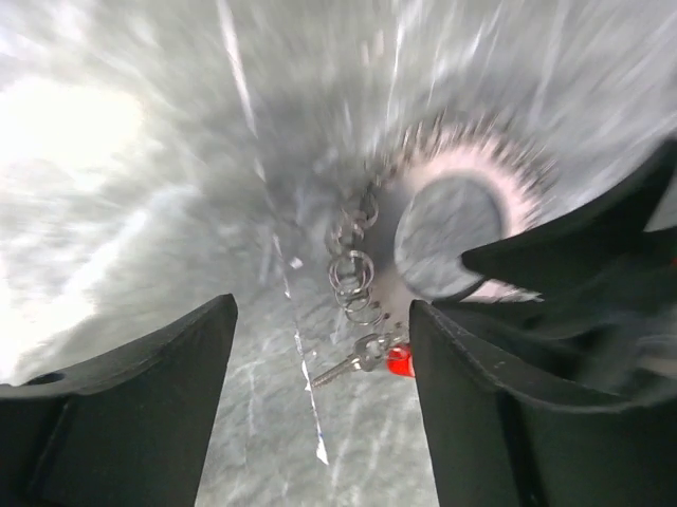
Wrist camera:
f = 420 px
Which lies at a shorter distance from the camera: the spot @ (399, 361) or the spot at pixel (88, 135)?

The spot at pixel (88, 135).

Estimate depth: the spot at pixel (337, 360).

Approximately 27.0 cm.

What's the depth to the spot at pixel (568, 254)?

Approximately 18.1 cm.

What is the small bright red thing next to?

It is next to a small silver metal piece.

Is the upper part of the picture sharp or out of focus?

Out of focus

What's the camera depth reading for the spot at pixel (133, 432)?

Approximately 7.7 cm.

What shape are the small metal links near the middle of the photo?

Round

